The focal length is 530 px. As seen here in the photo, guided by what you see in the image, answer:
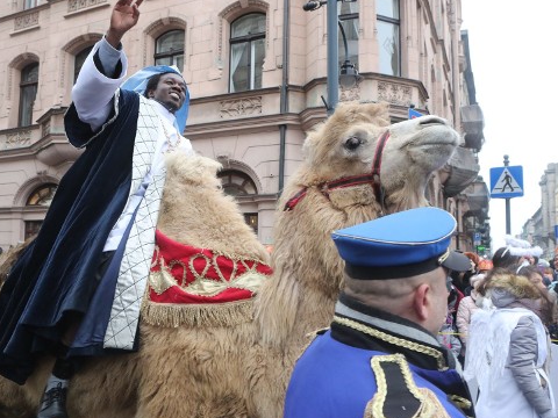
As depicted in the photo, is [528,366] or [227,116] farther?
[227,116]

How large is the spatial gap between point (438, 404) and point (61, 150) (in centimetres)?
1685

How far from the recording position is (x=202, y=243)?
245 cm

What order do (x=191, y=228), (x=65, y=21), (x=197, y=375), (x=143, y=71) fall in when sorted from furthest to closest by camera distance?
(x=65, y=21), (x=143, y=71), (x=191, y=228), (x=197, y=375)

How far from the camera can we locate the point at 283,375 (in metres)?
2.05

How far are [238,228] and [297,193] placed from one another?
394 millimetres

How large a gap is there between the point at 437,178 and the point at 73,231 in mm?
16679

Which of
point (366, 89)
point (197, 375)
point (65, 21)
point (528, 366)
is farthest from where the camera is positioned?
point (65, 21)

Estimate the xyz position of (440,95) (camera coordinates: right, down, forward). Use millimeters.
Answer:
(6550, -4615, 21919)

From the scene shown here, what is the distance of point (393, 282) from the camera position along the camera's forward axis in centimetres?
130

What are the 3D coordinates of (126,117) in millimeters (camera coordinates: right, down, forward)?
(-748, -446, 2573)

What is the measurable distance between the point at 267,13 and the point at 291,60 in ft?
5.09

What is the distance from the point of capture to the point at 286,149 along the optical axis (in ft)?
46.5

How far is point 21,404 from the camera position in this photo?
2.97m

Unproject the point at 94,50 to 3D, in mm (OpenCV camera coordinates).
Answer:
(-829, -713, 2365)

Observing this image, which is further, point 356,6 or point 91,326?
point 356,6

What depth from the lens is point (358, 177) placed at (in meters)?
2.22

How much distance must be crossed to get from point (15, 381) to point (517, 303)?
3.57m

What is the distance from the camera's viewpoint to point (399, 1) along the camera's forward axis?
50.2 feet

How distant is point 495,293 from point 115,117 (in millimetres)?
3227

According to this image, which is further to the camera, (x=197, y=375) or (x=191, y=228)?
(x=191, y=228)

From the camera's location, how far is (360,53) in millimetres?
13997

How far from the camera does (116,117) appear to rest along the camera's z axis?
100 inches
